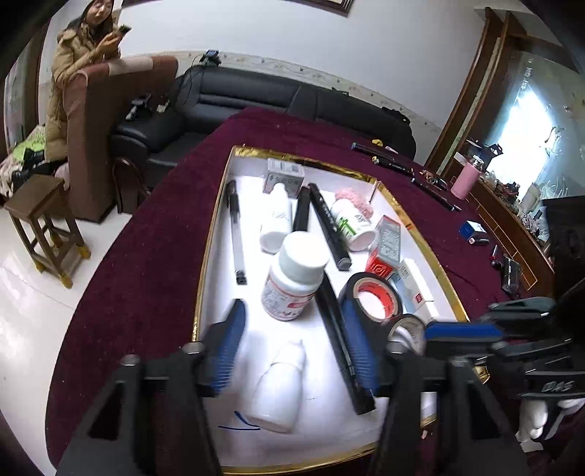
Input: distance from pixel [314, 145] to pixel [303, 315] in inches? Roughly is fine. Tell me briefly.
Output: About 16 inches, straight-line.
Input: What distance is pixel [314, 145] from the camera at in inches? Roughly is fine. Tell me briefly.
Output: 18 inches or so.
Input: camera to pixel [210, 361] distance pls
In inches, please. Roughly is fine. Tell me briefly.
Output: Roughly 3 inches.
Input: Is pixel [294, 270] less than 3.3 inches out from the lens? Write 1 for yes and 0 for no.
Output: 0
Input: I want the one farther from the camera, pixel [185, 413] or pixel [303, 315]. Answer in a sentence.
Output: That's pixel [303, 315].
Input: Can you see whether pixel [170, 159] or pixel [467, 297] is farther from the camera? Tell me briefly.
Output: Pixel [170, 159], I'd say.
Input: Find the distance between pixel [467, 297] and pixel [170, 159]. In inches, please. Roughly is fine. Answer in a sentence.
Output: It's about 47 inches.
